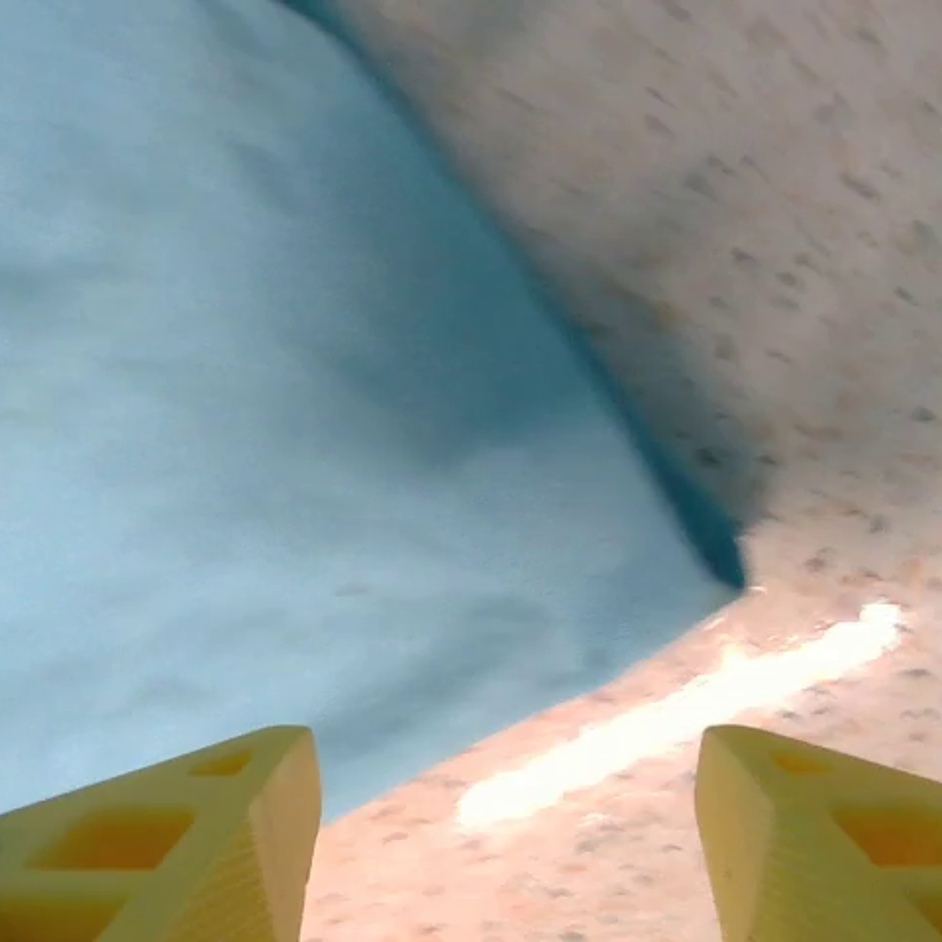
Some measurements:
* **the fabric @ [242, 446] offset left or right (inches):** 2 left
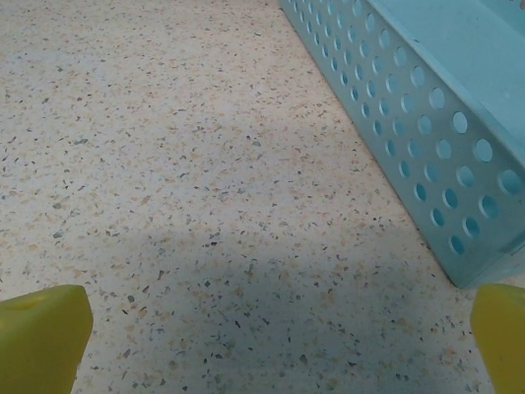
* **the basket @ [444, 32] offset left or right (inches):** 6 right
